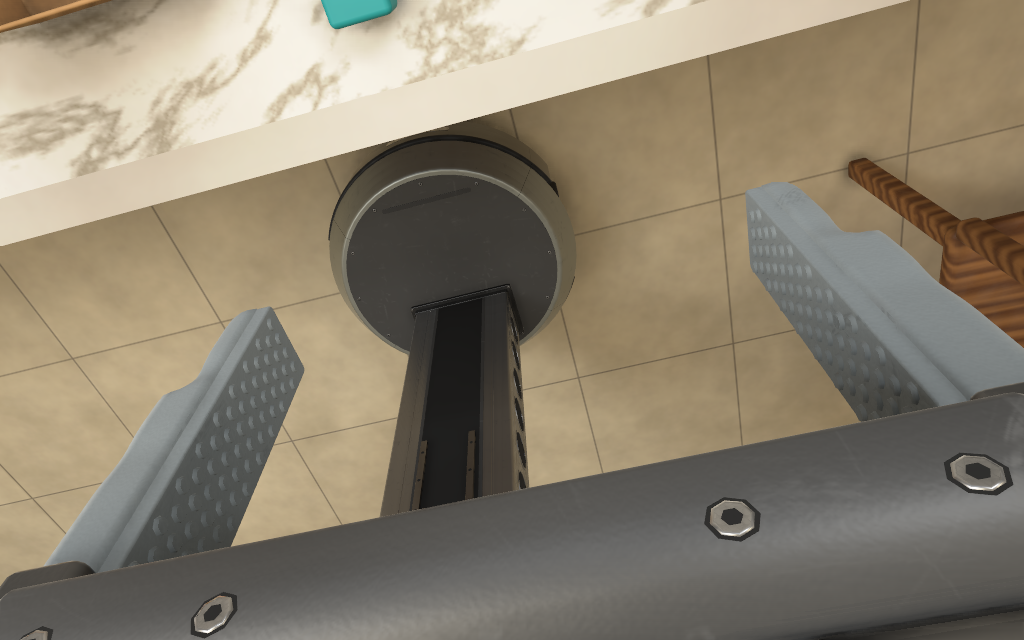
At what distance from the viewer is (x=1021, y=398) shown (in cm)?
6.0

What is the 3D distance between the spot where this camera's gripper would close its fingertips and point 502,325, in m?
1.156

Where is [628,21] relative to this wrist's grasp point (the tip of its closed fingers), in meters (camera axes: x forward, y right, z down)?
(0.356, 0.092, -0.227)

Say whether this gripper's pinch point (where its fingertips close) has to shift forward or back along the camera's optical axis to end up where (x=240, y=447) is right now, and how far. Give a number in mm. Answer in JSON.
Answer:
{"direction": "back", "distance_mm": 26}

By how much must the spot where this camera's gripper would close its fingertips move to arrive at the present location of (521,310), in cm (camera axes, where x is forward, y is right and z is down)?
(131.1, 2.2, -1.3)

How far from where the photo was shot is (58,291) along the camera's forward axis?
1.689 meters

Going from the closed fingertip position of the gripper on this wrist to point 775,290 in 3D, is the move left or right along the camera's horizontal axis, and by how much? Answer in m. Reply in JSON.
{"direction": "right", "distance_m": 0.055}

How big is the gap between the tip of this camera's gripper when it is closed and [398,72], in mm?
428

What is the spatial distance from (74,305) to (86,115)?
4.708ft

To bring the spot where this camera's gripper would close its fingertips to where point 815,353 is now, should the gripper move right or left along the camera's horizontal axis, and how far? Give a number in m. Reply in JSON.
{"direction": "right", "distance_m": 0.056}

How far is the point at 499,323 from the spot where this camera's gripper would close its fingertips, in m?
1.165

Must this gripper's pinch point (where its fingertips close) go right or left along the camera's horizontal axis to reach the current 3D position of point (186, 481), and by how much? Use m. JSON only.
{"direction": "left", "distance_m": 0.054}

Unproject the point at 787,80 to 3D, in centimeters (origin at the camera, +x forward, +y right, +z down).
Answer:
(145.8, 62.1, -54.0)

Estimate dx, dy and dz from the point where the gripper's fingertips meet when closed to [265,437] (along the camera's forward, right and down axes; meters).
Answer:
(-0.016, -0.051, 0.033)

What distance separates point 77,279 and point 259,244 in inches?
19.46

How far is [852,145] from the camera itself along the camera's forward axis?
154.3cm

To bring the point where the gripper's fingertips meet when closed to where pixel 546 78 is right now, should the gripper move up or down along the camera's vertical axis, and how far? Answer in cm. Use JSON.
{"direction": "up", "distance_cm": 19.0}

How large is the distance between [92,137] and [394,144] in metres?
0.854

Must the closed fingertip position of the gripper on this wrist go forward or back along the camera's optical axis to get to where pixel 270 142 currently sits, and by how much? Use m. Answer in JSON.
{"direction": "forward", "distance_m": 0.398}

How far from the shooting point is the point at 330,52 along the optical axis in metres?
0.514
